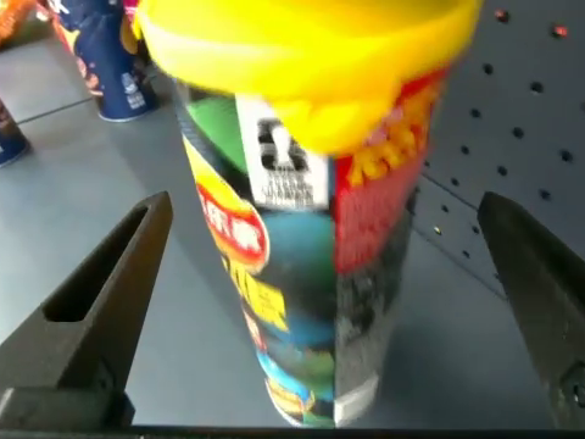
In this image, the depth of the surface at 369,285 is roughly 12.0 cm.
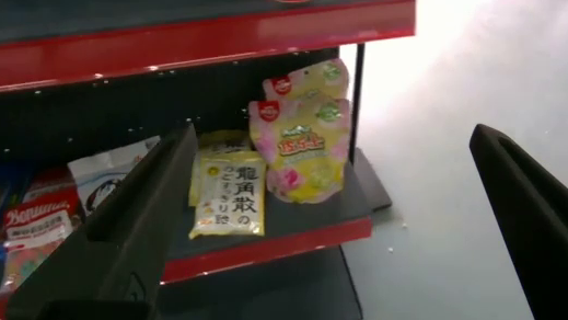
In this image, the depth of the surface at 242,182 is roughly 70.9 cm.
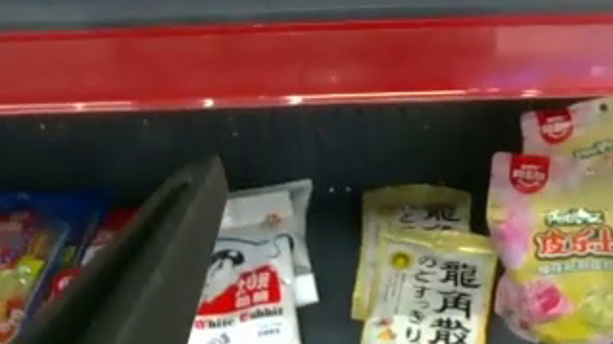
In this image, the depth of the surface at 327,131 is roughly 75.9 cm.
